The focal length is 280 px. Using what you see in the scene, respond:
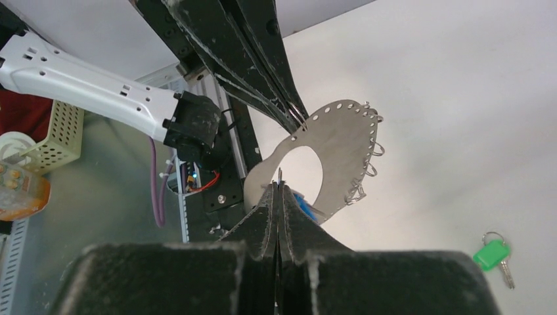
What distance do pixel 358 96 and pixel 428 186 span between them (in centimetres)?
20.0

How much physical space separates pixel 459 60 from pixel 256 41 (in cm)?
49.0

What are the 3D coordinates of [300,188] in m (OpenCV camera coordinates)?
(0.032, 0.050, 0.463)

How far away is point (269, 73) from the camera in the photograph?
16.9 centimetres

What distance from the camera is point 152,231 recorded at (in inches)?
19.28

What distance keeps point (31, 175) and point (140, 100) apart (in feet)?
1.215

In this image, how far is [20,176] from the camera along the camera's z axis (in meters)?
0.535

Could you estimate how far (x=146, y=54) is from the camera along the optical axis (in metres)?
0.656

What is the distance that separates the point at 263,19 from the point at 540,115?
1.587ft

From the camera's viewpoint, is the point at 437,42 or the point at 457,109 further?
the point at 437,42

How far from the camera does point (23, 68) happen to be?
0.324 meters

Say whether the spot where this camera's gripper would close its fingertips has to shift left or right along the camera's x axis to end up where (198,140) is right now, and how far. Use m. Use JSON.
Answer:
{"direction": "left", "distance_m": 0.116}

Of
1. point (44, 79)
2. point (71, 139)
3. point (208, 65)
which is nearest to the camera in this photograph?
point (208, 65)

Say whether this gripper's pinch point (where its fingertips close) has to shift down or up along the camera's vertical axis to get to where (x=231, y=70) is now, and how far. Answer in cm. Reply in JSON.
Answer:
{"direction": "up", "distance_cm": 6.5}

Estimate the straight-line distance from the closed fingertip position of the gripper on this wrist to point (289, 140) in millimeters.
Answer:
47

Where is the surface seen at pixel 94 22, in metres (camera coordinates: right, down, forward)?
(-0.379, -0.274, 0.569)

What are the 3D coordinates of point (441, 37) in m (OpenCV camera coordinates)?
(0.305, -0.229, 0.533)

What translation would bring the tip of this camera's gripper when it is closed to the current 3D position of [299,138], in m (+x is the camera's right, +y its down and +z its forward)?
(0.014, -0.030, 0.040)

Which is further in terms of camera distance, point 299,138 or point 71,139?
point 71,139

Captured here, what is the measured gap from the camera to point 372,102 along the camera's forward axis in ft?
1.658

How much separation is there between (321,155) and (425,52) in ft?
1.457

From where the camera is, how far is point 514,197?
1.245 ft

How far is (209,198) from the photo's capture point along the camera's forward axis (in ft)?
1.592

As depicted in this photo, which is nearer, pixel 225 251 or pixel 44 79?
pixel 225 251

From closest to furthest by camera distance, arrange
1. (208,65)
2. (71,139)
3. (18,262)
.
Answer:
(208,65)
(18,262)
(71,139)

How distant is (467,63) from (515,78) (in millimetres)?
73

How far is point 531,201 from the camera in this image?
0.373 m
